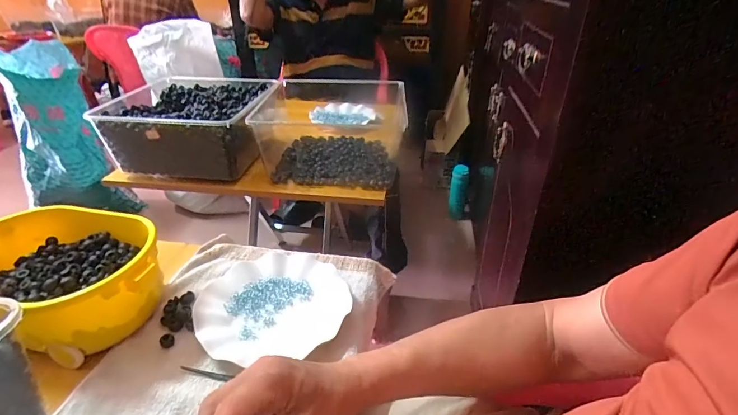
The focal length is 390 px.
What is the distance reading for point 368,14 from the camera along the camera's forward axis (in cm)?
159.3

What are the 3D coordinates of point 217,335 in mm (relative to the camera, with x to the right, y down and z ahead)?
(-175, 148, 457)

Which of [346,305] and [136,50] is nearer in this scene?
[346,305]

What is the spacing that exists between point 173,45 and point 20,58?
582 millimetres

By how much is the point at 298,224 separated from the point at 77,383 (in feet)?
3.579

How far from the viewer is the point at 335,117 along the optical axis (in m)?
1.073

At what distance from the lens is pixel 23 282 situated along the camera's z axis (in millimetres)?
470

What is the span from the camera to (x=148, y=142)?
0.762 meters

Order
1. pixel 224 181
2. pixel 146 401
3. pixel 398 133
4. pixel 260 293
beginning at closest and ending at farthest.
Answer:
pixel 146 401 < pixel 260 293 < pixel 224 181 < pixel 398 133

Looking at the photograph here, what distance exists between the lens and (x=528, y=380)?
391 mm

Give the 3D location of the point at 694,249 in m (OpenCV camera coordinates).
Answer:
(0.240, 0.031, 0.291)

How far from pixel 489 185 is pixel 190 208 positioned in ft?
4.010

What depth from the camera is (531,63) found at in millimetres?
651

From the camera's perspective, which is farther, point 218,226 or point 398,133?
point 218,226

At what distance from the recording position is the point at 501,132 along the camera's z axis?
848 mm

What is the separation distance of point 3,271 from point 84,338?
0.583 ft

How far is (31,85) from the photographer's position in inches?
46.30

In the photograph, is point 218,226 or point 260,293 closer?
point 260,293

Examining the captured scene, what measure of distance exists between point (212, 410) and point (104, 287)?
202 mm

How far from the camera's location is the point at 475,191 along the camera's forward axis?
5.419ft

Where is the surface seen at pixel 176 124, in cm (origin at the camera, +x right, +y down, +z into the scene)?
(-35.1, -15.1, 71.8)

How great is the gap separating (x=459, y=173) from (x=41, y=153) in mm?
1510

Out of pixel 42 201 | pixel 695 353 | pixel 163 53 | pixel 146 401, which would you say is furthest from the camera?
pixel 42 201
